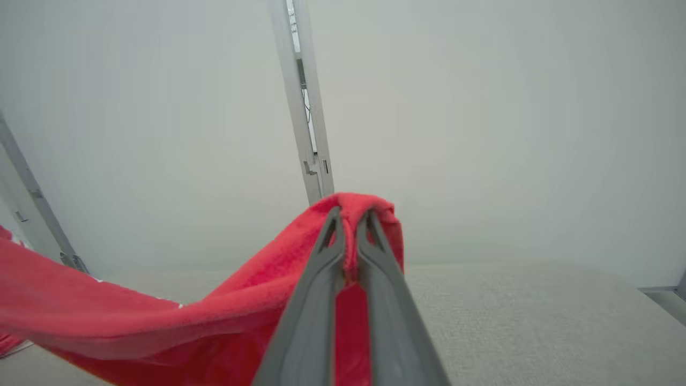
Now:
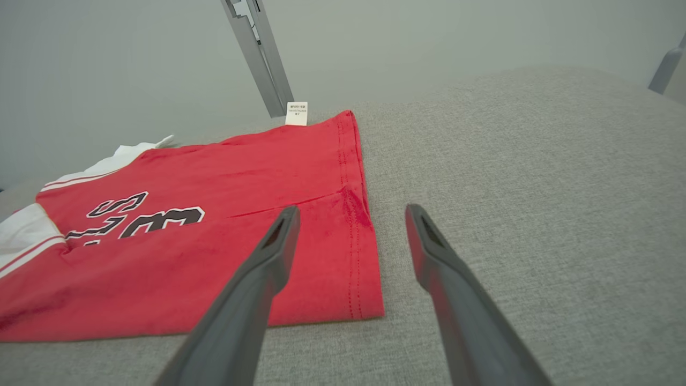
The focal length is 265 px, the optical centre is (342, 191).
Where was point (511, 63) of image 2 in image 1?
[535, 240]
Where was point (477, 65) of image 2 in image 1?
[502, 238]
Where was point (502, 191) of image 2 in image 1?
out of view
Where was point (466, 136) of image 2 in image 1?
[477, 357]
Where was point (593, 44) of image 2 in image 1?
[614, 234]
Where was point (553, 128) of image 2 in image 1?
[554, 366]
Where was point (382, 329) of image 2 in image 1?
out of view
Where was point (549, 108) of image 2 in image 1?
[553, 338]
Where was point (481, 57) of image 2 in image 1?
[506, 232]
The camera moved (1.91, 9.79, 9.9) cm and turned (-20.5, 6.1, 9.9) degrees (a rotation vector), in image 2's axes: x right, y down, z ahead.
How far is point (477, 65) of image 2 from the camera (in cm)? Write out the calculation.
Match in image 1: (502, 238)
Lens distortion: small
Corrected for the turn = (502, 238) rotated by (20.5, -6.1, -9.9) degrees = (465, 118)
Shift in y = 118 - 65 = 53 px
Pixels from centre = 118 - 191 = -73 px
Depth = (focal length * move down - pixels from centre * move ahead) / shift = (265 * 9.79 - (-73) * 9.9) / 53 = (2594.35 - (-722.7)) / 53 = 3317.05 / 53 = 62.6 cm
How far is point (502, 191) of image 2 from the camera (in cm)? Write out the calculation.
Match in image 1: out of view, so can't triangulate
Depth ≈ 19.7 cm
